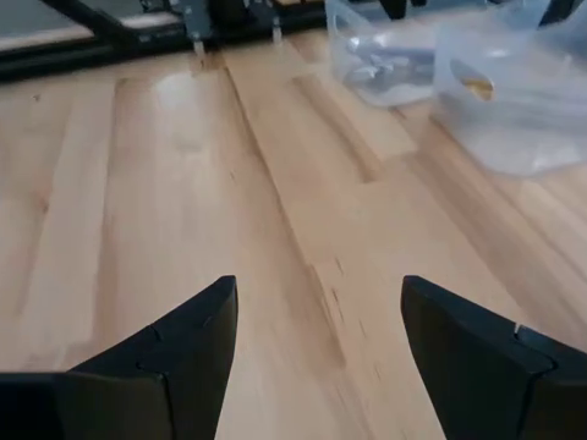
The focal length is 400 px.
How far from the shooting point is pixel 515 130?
0.309 meters

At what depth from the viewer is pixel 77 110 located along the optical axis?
0.441 metres

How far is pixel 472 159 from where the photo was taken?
339mm

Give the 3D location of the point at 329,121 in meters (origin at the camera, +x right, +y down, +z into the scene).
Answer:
(0.036, -0.097, 0.394)

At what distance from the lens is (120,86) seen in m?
0.477

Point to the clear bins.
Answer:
[511, 73]

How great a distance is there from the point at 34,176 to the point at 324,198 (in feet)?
0.872

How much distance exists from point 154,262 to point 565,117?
0.321m

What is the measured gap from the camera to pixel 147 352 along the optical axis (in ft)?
0.206

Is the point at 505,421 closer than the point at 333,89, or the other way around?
the point at 505,421

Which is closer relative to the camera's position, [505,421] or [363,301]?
[505,421]

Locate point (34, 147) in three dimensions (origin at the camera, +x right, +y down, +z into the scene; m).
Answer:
(-0.260, -0.073, 0.393)

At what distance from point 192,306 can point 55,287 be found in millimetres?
234

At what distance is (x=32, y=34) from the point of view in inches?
23.75

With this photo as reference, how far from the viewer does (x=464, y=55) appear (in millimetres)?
319

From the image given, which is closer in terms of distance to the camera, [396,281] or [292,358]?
[292,358]

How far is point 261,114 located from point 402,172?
16.4 centimetres

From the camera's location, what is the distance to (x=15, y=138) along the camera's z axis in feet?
1.334
